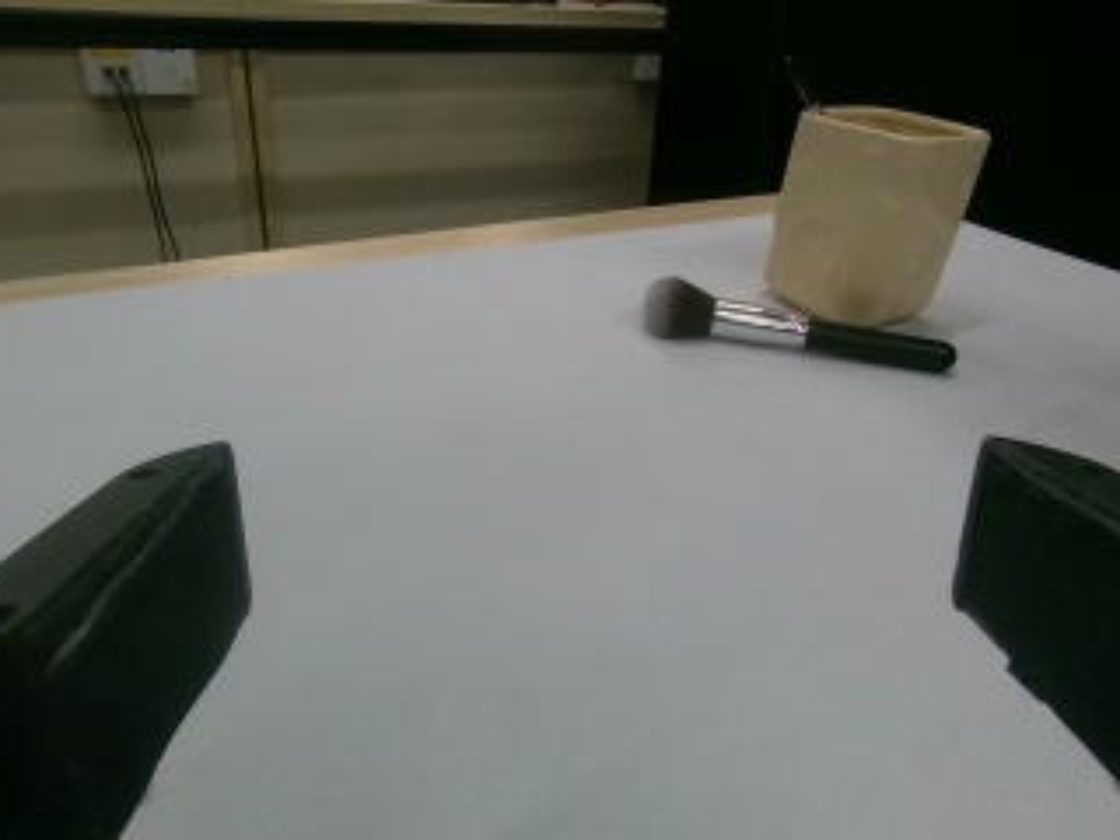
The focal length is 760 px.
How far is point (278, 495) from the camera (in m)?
0.279
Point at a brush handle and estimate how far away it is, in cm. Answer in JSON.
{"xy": [855, 341], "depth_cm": 40.1}
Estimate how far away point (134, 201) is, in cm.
136.3
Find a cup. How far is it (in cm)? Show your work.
Pixel: (883, 166)
Endpoints: (783, 194), (952, 236)
Size in pixels = sqrt((952 - 783)^2 + (236 - 194)^2) = 174 px
True size ≈ 9.5 cm
Distance = focal length * true size / size in pixels = 760 * 9.5 / 174 = 41.5 cm
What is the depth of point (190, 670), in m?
0.078
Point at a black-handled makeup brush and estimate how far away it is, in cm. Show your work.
Pixel: (687, 313)
Endpoints: (645, 304), (950, 344)
Size in pixels = sqrt((950 - 645)^2 + (344 - 304)^2) = 308 px
True size ≈ 16.1 cm
Distance = focal length * true size / size in pixels = 760 * 16.1 / 308 = 39.7 cm
